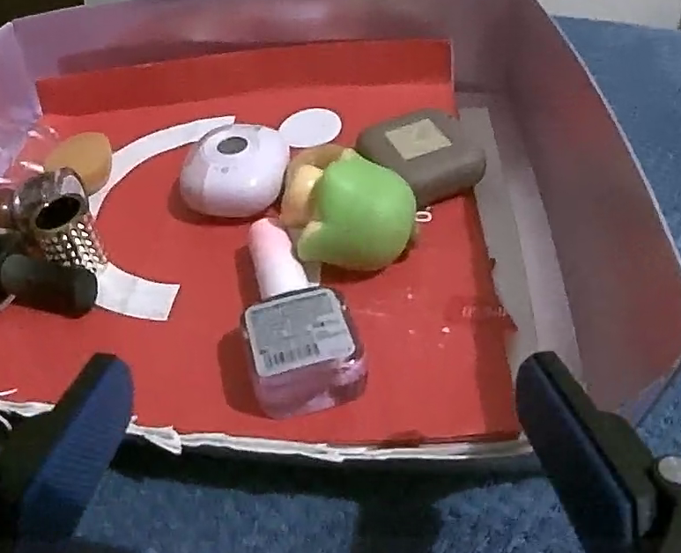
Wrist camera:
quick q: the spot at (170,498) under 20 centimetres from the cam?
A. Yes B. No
A
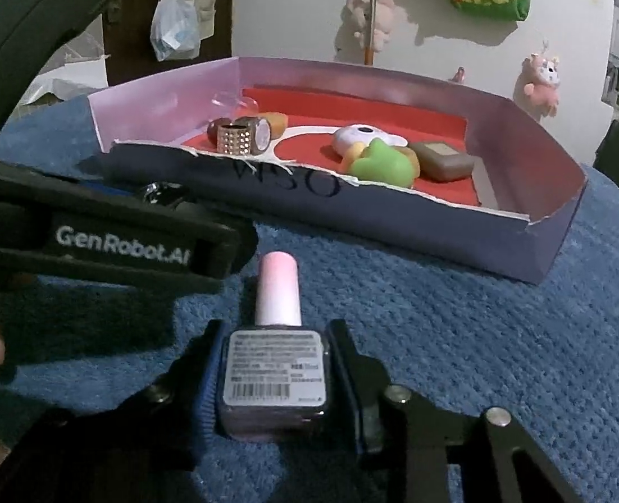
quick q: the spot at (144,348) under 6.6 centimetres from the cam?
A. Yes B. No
B
